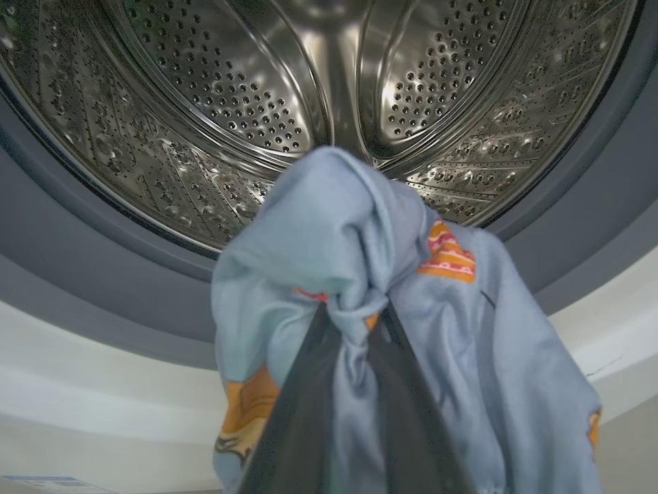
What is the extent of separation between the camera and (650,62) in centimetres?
11.3

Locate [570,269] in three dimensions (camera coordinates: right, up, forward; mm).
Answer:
(120, -12, 156)

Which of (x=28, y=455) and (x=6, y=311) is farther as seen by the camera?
(x=28, y=455)

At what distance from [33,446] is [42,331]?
11.6 cm

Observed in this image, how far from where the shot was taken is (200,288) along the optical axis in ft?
0.741

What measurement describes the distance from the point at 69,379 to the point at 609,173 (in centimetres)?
29.8

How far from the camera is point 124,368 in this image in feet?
0.657

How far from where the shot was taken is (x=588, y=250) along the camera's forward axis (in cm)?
14.9

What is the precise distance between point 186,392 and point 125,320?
7.2cm

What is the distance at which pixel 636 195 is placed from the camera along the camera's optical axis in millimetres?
128

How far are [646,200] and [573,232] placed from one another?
34 millimetres

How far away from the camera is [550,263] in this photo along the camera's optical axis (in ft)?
0.541

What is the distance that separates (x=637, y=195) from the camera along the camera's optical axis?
0.418ft

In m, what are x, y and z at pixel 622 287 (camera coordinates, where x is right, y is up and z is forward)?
(0.164, -0.023, 0.172)

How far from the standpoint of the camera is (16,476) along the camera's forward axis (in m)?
0.279

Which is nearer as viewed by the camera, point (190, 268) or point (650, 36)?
point (650, 36)
